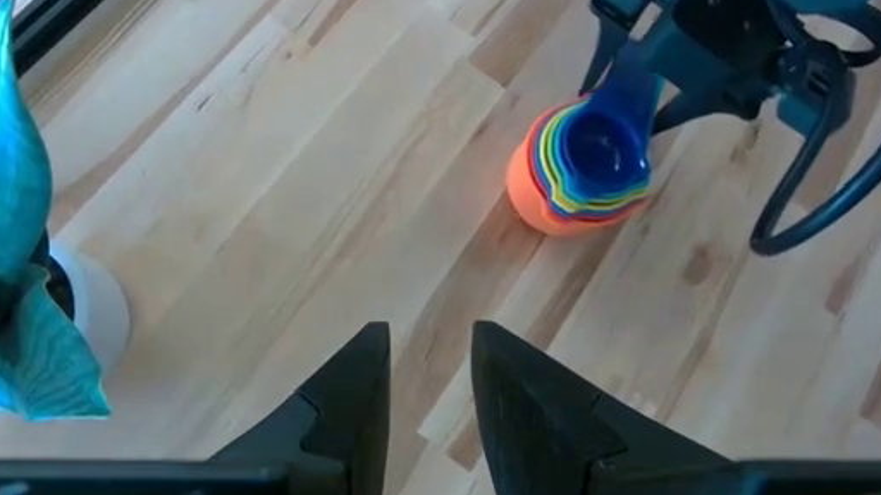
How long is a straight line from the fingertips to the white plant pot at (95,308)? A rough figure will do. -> ~26 centimetres
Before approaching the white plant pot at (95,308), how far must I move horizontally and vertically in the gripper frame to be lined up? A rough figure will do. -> left: 17 centimetres, then down: 8 centimetres
